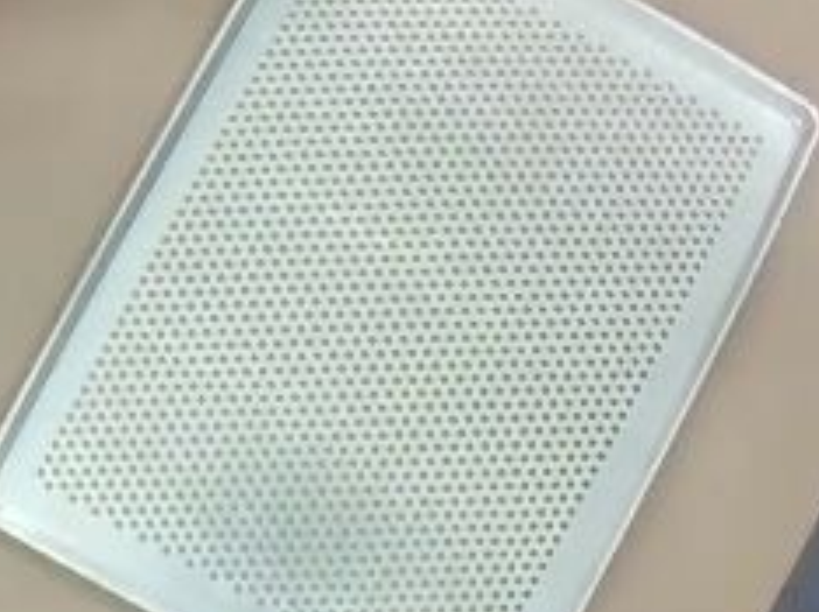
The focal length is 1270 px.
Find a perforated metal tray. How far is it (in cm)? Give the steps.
Position in the image: (404, 302)
Opposite edges: (140, 169), (663, 452)
Size in the image = √((663 − 140)² + (452 − 169)²) = 595 px
Real size ≈ 30.9 cm
Distance from the camera = focal length × real size / size in the image = 1270 × 30.9 / 595 = 66.0 cm
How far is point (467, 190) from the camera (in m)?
0.640
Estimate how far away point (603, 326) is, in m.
0.637
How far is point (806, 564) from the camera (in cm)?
148.6
